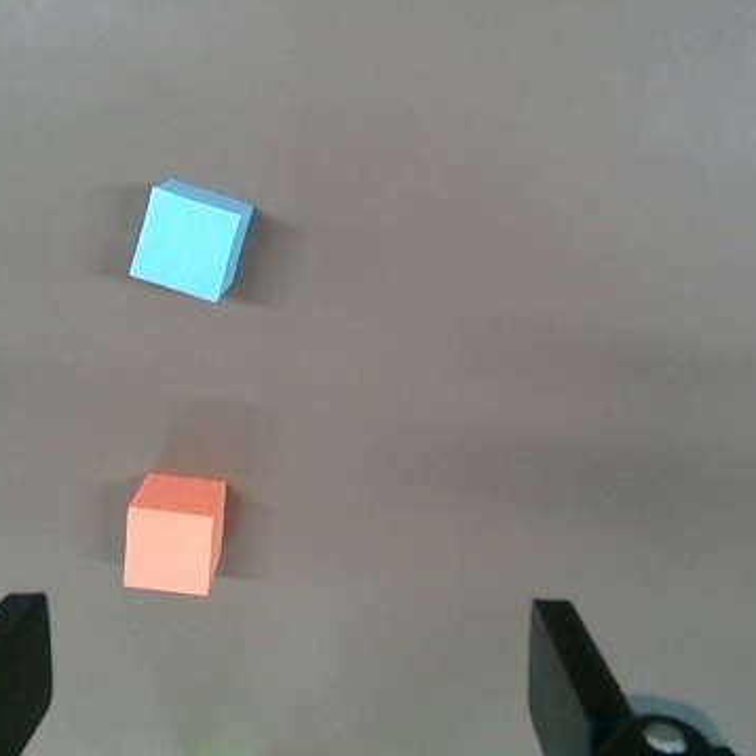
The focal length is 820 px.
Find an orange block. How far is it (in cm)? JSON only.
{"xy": [174, 518], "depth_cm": 56.9}
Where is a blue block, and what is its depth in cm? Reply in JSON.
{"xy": [193, 233], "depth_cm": 51.6}
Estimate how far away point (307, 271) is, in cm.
58.4
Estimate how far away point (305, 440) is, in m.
0.615
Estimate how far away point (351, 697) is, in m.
0.672
